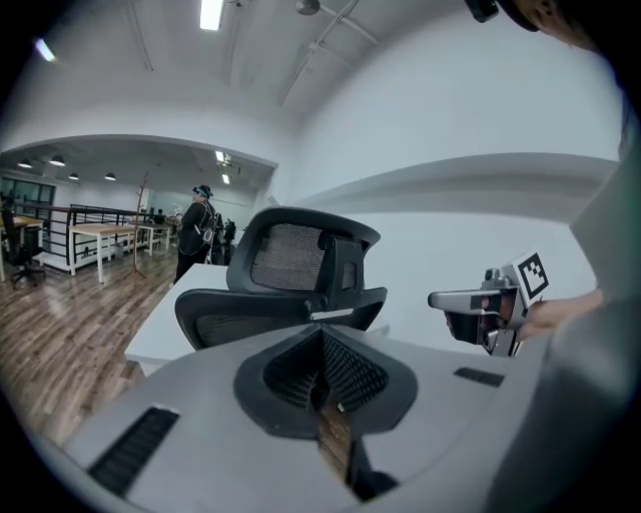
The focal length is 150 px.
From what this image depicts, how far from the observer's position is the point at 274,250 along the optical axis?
10.12 inches

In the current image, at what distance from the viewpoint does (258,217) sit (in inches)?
9.17

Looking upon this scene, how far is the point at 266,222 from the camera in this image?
238mm
